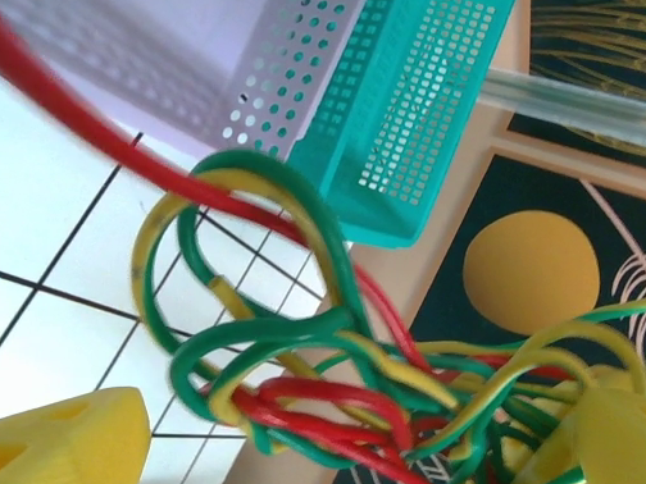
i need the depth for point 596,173 Roughly 0.688 m from the viewpoint.
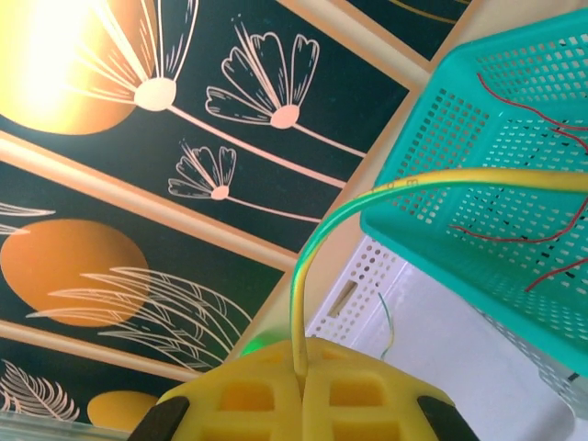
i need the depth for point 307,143 Roughly 0.525 m from the viewpoint.
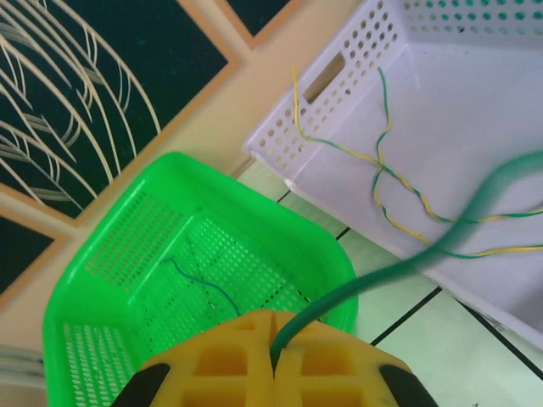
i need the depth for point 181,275 Roughly 0.441 m from the viewpoint.
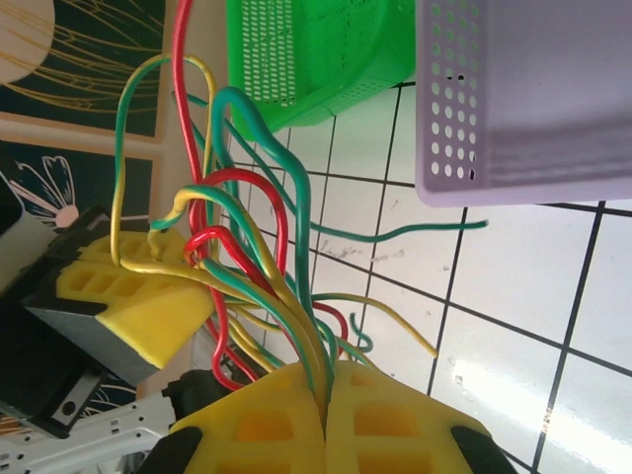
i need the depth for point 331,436 Roughly 0.061 m from the viewpoint.
